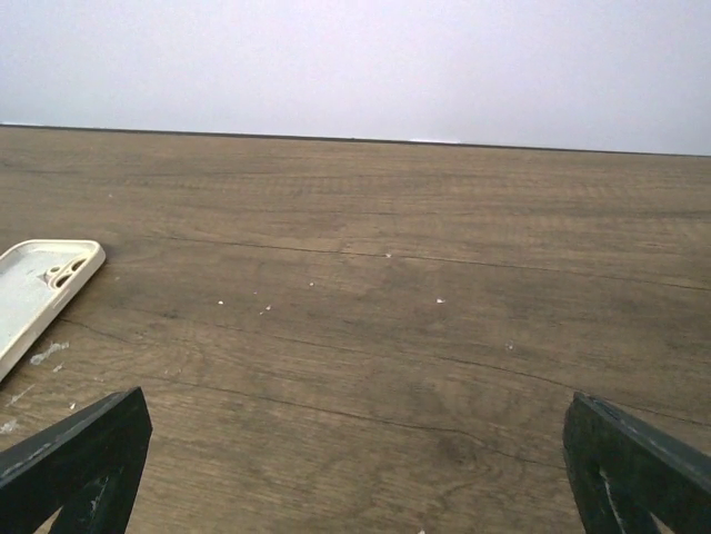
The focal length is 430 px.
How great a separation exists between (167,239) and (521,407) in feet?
0.905

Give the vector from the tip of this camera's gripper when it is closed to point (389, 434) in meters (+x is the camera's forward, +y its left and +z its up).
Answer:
(0.116, -0.016, -0.047)

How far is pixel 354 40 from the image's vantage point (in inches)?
16.08

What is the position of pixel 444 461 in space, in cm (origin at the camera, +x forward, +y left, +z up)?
(20.0, -4.2, -9.0)

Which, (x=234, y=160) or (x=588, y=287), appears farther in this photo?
(x=234, y=160)

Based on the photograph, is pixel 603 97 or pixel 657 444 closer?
pixel 657 444

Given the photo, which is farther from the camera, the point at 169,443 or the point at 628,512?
the point at 169,443

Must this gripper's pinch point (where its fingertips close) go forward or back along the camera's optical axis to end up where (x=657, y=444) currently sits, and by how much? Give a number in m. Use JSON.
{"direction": "back", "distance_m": 0.027}

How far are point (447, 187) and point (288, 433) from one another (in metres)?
0.241

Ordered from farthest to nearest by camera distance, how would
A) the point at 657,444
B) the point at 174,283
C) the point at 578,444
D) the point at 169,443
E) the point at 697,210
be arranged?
the point at 697,210 → the point at 174,283 → the point at 169,443 → the point at 578,444 → the point at 657,444

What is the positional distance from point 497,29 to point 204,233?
1.006 feet

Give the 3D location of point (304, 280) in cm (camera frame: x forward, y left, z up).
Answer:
(29.4, 3.3, -0.9)

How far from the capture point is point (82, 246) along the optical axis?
0.324m

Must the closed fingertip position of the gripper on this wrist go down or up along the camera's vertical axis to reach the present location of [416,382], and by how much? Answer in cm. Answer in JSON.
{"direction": "down", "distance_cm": 2.7}

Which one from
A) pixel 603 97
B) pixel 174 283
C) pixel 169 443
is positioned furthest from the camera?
pixel 603 97

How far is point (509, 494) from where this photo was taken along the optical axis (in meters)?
0.187

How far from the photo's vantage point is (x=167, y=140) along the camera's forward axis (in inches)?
18.43

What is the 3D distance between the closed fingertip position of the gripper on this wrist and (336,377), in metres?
0.144

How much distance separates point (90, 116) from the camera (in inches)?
20.85

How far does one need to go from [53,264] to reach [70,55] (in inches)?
11.72

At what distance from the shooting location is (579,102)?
0.406 meters

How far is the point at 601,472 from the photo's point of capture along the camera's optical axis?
3.19 inches

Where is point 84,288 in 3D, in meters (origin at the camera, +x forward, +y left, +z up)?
(0.302, 0.188, -0.015)

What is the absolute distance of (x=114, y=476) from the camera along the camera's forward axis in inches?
3.31

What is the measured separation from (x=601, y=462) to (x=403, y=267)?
0.723ft

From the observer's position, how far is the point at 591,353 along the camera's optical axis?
0.237 meters

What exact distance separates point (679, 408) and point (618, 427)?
0.595 feet
